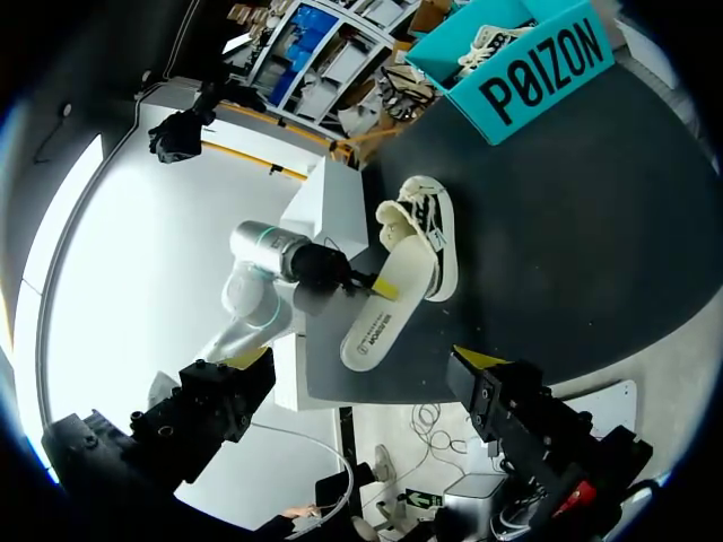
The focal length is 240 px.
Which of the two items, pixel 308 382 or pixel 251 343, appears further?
pixel 308 382

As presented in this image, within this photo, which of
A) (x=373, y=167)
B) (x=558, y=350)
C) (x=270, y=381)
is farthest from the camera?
(x=373, y=167)

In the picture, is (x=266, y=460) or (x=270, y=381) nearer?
(x=270, y=381)

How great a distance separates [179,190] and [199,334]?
110.0 cm

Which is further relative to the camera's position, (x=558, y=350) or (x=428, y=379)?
(x=428, y=379)

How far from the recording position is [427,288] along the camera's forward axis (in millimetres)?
354

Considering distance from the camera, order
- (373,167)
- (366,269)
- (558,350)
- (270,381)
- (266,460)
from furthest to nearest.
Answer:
(266,460)
(373,167)
(366,269)
(558,350)
(270,381)

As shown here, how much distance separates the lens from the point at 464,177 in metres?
0.414

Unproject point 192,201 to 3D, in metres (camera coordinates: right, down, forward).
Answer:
(-1.290, -0.505, 1.421)

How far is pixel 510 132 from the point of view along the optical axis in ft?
1.062

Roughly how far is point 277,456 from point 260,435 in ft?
0.704

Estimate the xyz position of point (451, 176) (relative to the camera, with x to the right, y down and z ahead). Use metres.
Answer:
(0.181, -0.188, 0.442)

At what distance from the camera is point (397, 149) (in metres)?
0.619

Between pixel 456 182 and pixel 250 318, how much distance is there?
48.7cm

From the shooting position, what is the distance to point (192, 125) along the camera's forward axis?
39.92 inches

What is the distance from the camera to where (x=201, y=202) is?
57.72 inches

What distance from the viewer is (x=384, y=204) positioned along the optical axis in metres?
0.380

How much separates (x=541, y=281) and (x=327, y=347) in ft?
1.966

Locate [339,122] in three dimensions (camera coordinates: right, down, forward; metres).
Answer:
(-0.276, -1.700, 2.409)

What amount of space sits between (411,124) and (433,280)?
0.486 m

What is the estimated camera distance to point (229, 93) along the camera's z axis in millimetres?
1408

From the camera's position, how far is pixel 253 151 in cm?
185.2

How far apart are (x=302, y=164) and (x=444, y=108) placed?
1963mm
